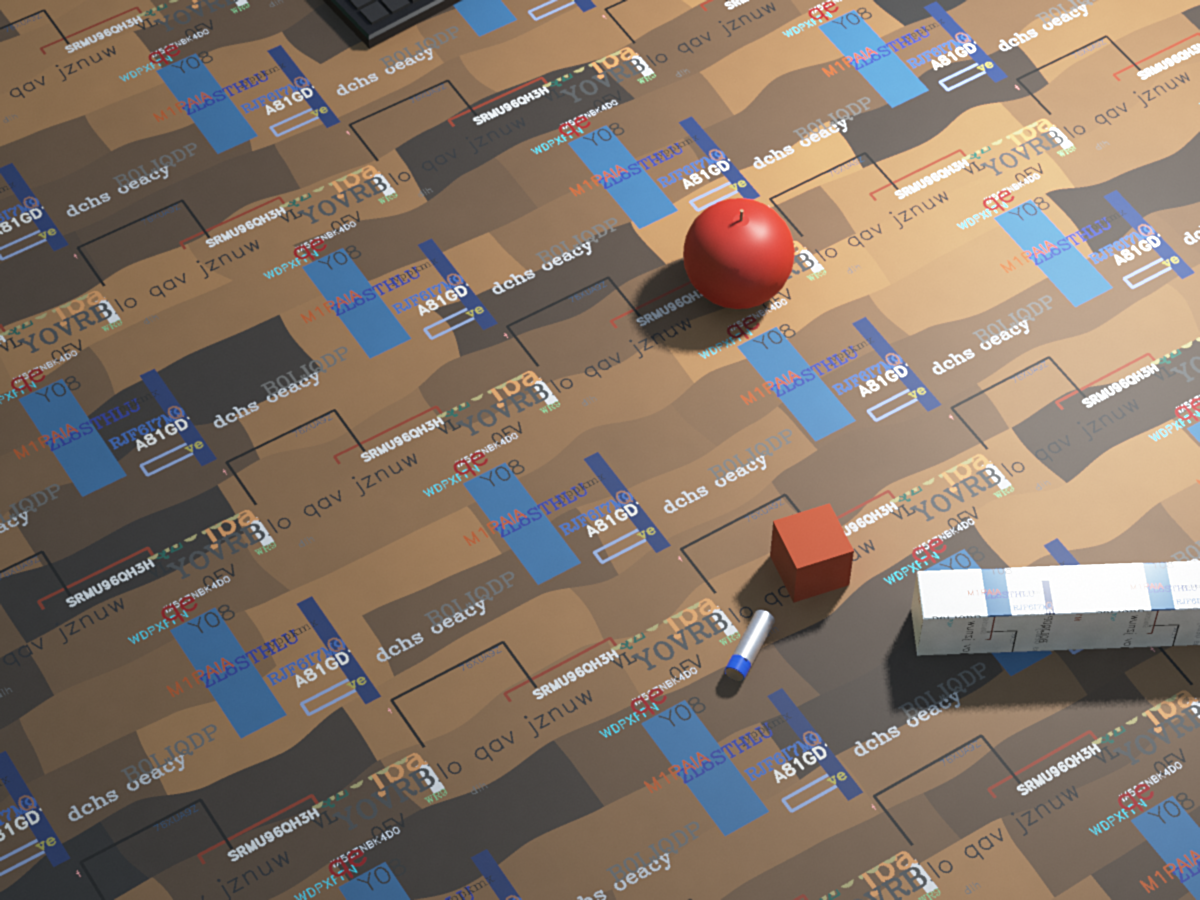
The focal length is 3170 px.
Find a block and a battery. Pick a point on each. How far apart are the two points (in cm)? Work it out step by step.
Block: at (811, 552), depth ≈ 208.4 cm
Battery: at (749, 645), depth ≈ 207.2 cm
Offset across the image ≈ 7.3 cm
Depth offset = 208.4 - 207.2 = 1.2 cm
Total distance = sqrt(offset across the image^2 + depth offset^2) = sqrt(7.3^2 + 1.2^2) = 7.4 cm
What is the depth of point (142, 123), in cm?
235.5
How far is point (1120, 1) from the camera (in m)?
2.439
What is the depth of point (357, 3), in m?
2.406
